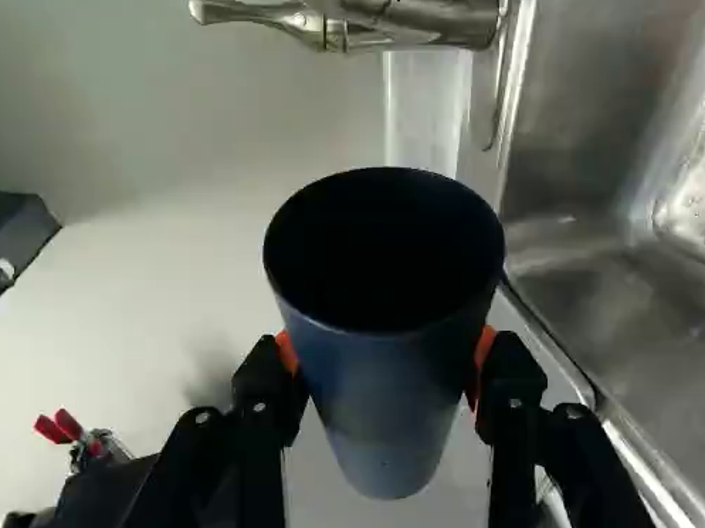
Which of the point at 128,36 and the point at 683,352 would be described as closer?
the point at 683,352

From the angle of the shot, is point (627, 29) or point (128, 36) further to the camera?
point (128, 36)

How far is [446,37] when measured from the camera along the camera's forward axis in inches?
12.02

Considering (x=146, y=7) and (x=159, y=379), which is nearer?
(x=146, y=7)

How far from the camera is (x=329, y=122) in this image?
452 mm

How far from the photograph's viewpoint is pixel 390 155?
1.543 ft

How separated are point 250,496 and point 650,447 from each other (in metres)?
0.31

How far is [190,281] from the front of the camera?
1.796ft

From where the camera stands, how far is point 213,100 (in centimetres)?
41.1

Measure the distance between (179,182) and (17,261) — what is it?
7.03 inches

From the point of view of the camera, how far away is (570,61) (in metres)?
0.30

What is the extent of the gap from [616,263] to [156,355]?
712 millimetres

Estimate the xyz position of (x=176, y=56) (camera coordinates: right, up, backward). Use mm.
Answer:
(-189, 224, -380)

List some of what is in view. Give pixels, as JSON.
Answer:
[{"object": "dark blue cup", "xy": [393, 393]}]

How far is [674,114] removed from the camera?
32.6 cm

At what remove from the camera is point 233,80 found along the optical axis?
0.40 meters

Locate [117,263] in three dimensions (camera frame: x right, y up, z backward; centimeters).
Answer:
(-32.6, 0.1, -50.4)

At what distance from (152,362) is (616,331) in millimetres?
693
